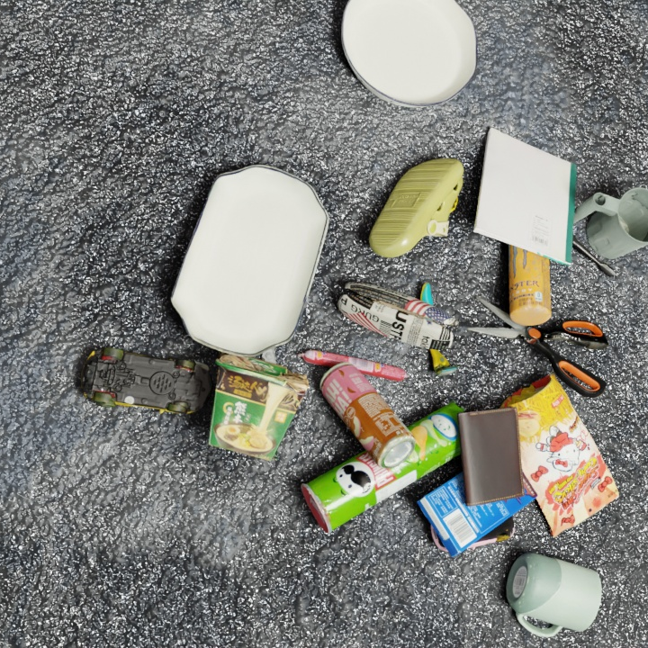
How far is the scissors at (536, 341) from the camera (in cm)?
118.8
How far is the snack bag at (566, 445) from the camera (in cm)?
116.9
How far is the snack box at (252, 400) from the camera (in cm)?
101.9
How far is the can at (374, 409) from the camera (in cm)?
105.3
